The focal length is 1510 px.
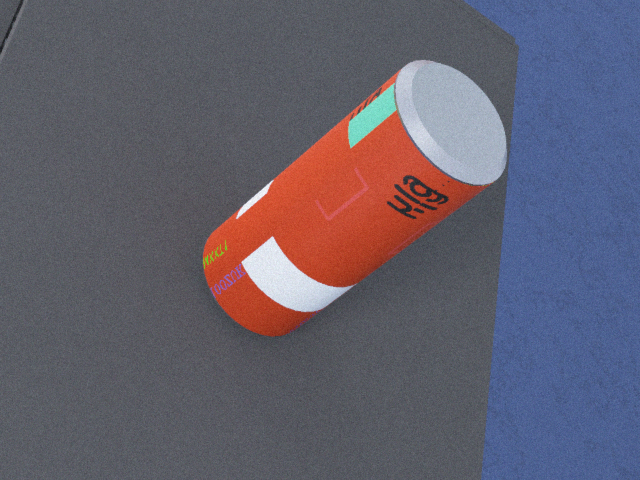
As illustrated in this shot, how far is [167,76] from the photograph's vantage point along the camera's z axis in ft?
2.183

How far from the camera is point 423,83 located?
543 mm

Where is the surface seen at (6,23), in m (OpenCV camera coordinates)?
(-0.131, -0.091, 0.634)

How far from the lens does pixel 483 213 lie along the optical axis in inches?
29.90

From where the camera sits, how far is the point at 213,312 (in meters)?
0.613

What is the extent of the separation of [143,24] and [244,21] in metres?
0.062

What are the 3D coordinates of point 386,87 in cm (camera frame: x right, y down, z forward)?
(2.4, -5.5, 54.6)

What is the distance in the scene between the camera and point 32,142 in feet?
1.963

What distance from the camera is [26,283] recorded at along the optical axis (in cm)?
56.3

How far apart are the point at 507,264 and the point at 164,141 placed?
2671 mm

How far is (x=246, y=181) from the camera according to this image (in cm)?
66.4

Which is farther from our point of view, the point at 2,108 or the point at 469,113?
the point at 2,108

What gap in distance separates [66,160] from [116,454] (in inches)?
4.95

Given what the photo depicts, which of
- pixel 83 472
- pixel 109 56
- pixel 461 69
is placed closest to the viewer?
pixel 83 472

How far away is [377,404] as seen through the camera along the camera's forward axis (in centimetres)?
64.6

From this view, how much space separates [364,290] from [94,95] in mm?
148

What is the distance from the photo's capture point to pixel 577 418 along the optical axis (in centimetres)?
316.0

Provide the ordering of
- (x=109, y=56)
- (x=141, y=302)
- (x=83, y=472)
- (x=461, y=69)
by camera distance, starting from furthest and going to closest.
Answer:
(x=461, y=69)
(x=109, y=56)
(x=141, y=302)
(x=83, y=472)

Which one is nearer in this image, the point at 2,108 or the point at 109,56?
the point at 2,108

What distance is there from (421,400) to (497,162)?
6.06 inches

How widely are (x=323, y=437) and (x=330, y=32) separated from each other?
23.0 centimetres

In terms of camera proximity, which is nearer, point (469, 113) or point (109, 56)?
point (469, 113)

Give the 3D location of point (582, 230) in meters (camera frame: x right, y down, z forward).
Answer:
(0.609, -0.022, 3.513)
